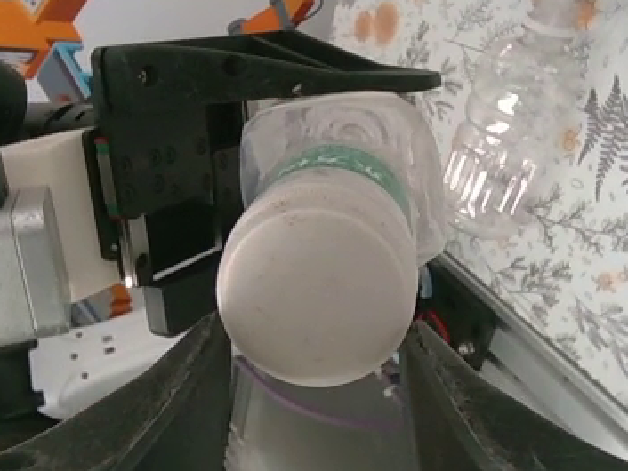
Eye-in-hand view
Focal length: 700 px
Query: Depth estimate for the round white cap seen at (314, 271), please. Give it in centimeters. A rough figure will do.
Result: 13
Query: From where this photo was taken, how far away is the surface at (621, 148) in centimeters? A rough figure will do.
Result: 42
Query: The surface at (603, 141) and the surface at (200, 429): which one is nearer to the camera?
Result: surface at (200, 429)
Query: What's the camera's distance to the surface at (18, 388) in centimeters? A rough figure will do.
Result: 53
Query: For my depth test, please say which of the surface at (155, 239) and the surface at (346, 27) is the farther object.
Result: surface at (346, 27)
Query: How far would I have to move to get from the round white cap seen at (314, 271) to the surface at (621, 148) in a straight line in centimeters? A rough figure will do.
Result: 35
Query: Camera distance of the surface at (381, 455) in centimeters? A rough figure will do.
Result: 69
